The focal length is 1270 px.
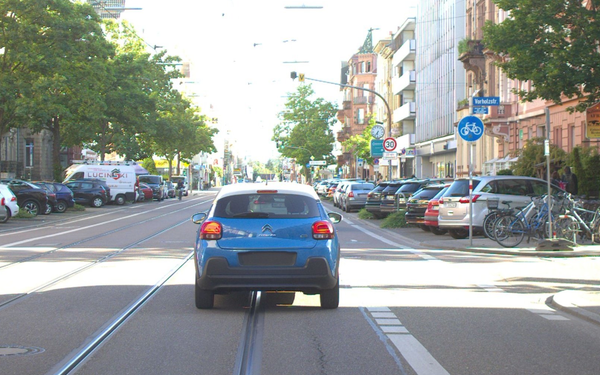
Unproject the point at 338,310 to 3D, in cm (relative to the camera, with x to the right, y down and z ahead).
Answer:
(44, 139, 1451)

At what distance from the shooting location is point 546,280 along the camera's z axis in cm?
1966

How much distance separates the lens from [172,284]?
18.8 metres

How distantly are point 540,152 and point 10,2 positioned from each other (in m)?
23.2

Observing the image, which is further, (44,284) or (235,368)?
(44,284)

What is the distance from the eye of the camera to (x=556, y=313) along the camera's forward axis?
588 inches

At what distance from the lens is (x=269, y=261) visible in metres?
14.0

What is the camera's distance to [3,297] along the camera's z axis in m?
16.3

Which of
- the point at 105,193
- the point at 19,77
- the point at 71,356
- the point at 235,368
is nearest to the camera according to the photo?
the point at 235,368

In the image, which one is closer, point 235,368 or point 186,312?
point 235,368

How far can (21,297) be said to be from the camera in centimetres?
1638

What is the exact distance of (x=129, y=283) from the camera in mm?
18428

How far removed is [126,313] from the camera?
14.6m

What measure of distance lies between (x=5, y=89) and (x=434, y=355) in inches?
1425

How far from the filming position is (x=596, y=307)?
50.6ft

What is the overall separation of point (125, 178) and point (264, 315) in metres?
62.8

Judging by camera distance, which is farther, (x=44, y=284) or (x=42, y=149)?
(x=42, y=149)

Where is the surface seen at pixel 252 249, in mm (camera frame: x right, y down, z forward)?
(-519, 678, 14098)

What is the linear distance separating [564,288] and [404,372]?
8966 mm

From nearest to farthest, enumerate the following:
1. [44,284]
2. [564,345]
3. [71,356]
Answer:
[71,356], [564,345], [44,284]

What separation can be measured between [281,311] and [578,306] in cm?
372

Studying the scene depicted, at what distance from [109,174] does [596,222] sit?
5154 centimetres

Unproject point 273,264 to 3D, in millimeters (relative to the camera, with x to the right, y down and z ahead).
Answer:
(-288, 830, 13927)
